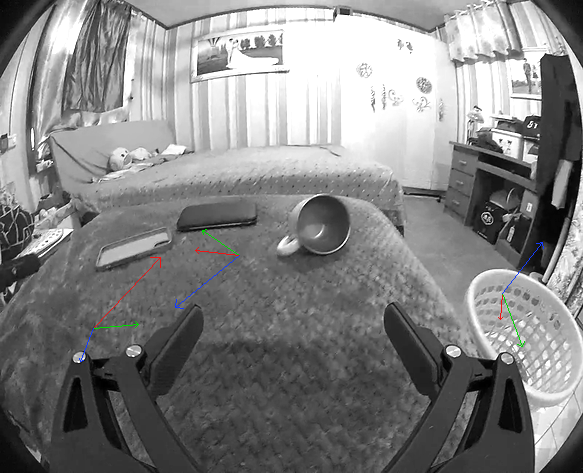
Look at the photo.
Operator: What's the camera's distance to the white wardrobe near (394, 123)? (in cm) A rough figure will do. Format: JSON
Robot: {"estimate_cm": 204}
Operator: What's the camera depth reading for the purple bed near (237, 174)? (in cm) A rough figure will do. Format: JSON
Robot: {"estimate_cm": 100}
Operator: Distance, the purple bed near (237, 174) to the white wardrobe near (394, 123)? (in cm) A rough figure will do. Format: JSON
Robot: {"estimate_cm": 197}
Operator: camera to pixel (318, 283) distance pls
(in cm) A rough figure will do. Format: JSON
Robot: {"estimate_cm": 25}
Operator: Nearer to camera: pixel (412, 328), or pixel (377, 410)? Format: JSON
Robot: {"estimate": "pixel (412, 328)"}
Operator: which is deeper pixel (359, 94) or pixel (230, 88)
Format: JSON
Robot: {"estimate": "pixel (230, 88)"}
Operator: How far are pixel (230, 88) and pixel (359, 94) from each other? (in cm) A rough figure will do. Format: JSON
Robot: {"estimate_cm": 162}
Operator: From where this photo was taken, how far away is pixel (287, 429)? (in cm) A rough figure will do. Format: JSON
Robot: {"estimate_cm": 11}
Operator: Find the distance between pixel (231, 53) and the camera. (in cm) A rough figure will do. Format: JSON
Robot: {"estimate_cm": 210}
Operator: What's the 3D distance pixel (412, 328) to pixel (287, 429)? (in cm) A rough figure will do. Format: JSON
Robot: {"estimate_cm": 11}
